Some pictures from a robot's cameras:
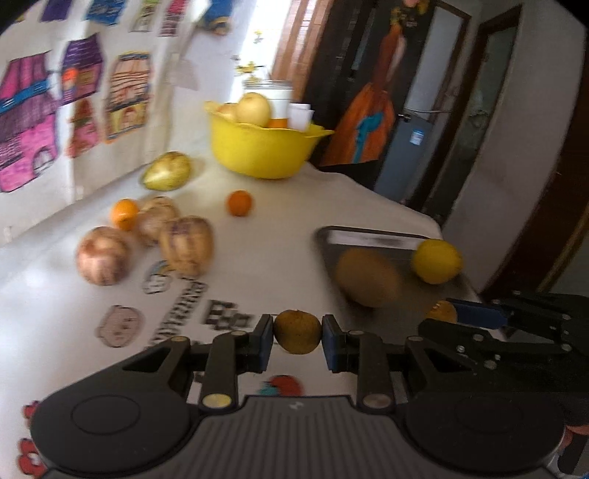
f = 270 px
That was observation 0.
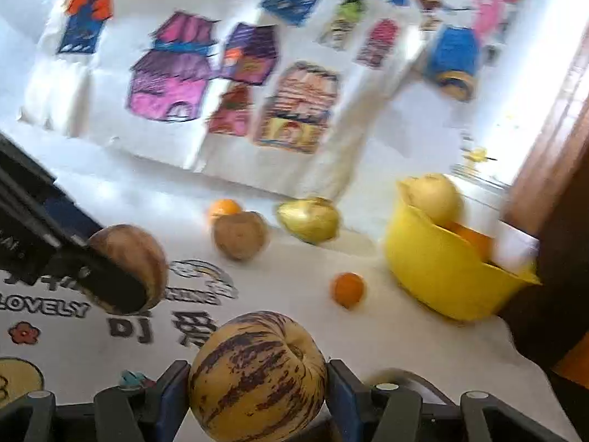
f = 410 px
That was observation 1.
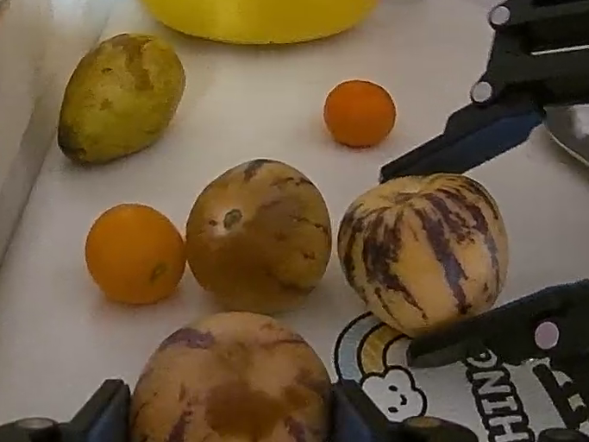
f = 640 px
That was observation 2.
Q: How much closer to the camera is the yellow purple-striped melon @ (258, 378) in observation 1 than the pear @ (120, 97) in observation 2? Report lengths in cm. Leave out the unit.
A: 15.1
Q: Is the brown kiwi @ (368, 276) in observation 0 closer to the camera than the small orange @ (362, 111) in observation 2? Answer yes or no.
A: yes
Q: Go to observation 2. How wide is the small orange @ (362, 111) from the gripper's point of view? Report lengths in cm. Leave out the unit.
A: 3.5
